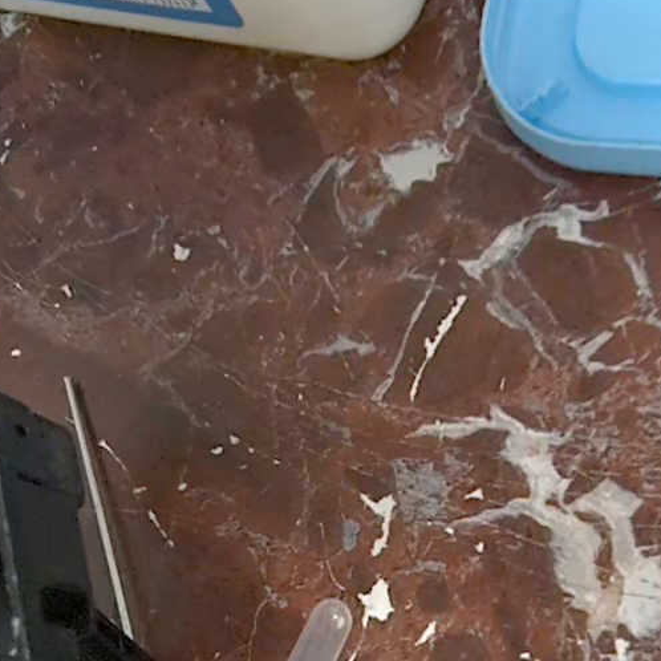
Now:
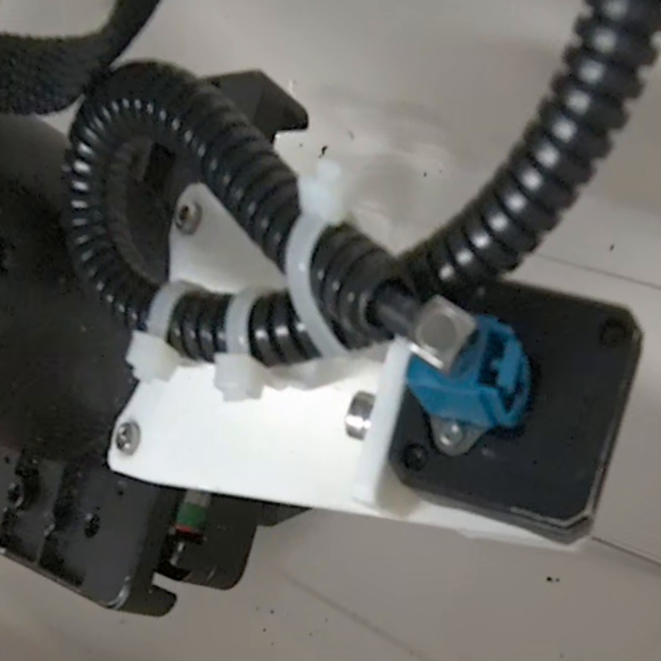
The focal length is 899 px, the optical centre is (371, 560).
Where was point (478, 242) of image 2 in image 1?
moved
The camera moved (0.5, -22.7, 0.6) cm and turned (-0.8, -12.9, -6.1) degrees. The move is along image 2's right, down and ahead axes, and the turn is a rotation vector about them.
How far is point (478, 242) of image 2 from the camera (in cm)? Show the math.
Match in image 1: it moved, so can't triangulate
Depth by eye ≈ 10.7 cm
